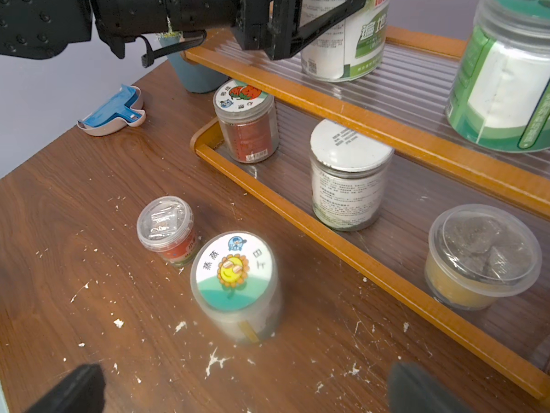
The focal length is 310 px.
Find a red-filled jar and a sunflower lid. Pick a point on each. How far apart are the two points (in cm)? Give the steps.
Red-filled jar: pixel (244, 107), depth ~ 41.0 cm
Sunflower lid: pixel (232, 274), depth ~ 29.6 cm
Offset across the image ~ 18.4 cm
Depth offset = 41.0 - 29.6 = 11.4 cm
Distance = sqrt(offset across the image**2 + depth offset**2) = sqrt(18.4**2 + 11.4**2) = 21.6 cm
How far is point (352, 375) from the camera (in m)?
0.303
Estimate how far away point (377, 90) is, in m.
0.295
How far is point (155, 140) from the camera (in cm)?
60.5
